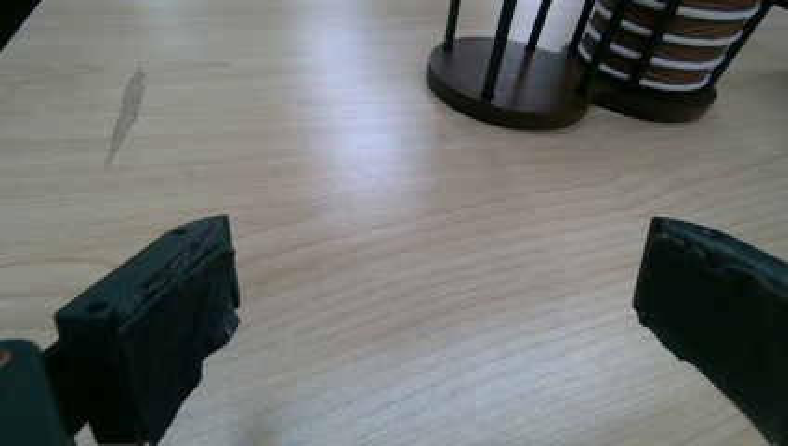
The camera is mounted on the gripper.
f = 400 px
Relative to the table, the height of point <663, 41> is 4.5 centimeters.
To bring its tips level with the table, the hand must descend 3.6 centimeters.
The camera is 12.0 centimeters above the table.
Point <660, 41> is 4.6 centimeters above the table.
